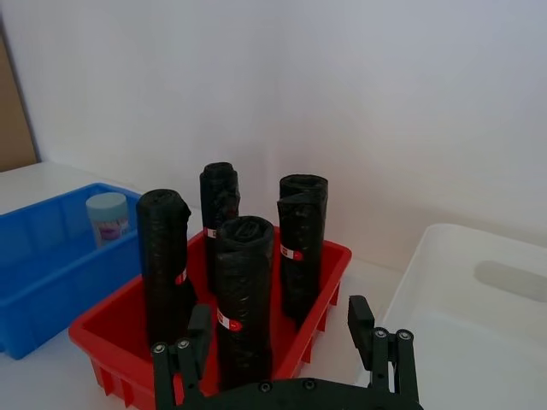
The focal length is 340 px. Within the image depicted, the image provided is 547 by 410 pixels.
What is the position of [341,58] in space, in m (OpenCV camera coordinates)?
(0.083, -0.177, 0.403)

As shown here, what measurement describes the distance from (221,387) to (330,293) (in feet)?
0.419

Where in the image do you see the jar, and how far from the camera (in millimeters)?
[108,216], 436 millimeters

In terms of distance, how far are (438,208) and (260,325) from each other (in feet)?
0.925

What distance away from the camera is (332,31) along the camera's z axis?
0.396m

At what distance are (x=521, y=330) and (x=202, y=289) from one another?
1.157 feet

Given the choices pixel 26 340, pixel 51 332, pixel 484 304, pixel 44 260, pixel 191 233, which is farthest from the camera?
pixel 191 233

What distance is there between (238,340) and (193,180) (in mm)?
397

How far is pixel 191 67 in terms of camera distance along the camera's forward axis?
1.679 ft

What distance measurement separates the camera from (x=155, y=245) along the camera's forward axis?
0.272 meters

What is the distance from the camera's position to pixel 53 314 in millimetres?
334

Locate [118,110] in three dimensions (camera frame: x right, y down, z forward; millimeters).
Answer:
(-286, -176, 621)

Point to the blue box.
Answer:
[43, 273]

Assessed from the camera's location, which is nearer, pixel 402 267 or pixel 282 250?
pixel 282 250

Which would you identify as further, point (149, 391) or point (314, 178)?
point (314, 178)

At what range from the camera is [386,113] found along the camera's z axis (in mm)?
403

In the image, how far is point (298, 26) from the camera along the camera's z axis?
414mm

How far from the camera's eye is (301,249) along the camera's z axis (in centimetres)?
33.4

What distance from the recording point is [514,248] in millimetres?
334
